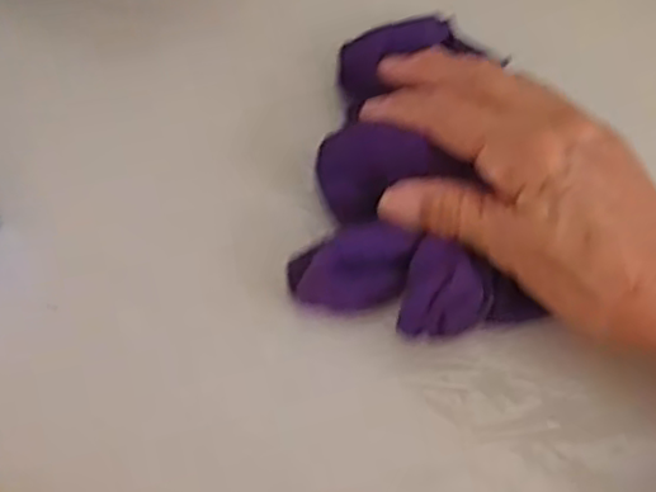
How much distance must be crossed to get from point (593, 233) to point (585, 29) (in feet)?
0.461

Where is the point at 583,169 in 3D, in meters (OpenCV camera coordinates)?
(0.092, -0.028, 0.289)

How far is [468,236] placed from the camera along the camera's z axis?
0.310 metres

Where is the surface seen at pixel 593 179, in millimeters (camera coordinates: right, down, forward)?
(96, -24, 290)

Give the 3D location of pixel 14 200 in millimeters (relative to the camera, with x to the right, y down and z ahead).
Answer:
(-138, -20, 355)

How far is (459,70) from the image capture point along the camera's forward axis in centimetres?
32.6

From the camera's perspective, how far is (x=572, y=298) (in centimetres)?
29.2

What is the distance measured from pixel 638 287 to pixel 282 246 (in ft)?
0.480

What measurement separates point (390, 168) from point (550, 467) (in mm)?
133

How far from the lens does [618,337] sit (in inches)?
11.45

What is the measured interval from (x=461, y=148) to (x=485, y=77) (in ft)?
0.111

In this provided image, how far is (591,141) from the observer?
0.297 m

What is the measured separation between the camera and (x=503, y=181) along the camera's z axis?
0.296 metres

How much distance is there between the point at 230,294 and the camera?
34.3 centimetres

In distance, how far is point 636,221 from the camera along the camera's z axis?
292 millimetres

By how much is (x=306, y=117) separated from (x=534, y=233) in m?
0.128

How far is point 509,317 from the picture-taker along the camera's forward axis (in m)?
0.319

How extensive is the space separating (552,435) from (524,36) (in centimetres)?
18.4
